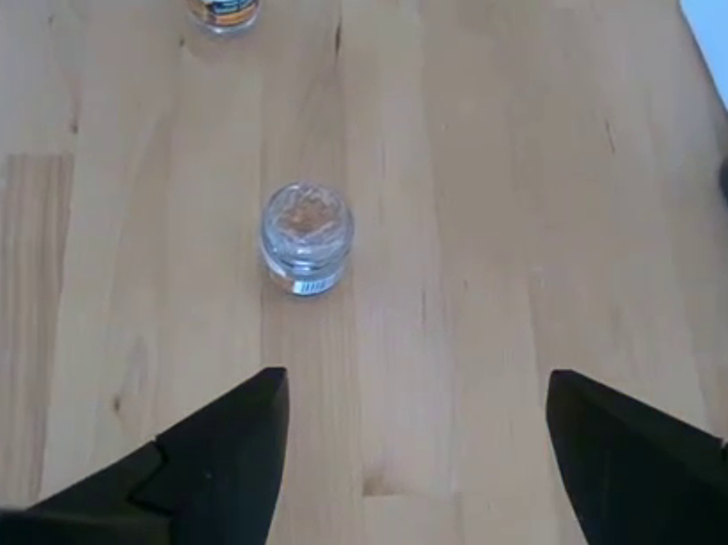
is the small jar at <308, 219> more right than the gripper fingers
No
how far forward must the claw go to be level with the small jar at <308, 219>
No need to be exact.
About 14 cm
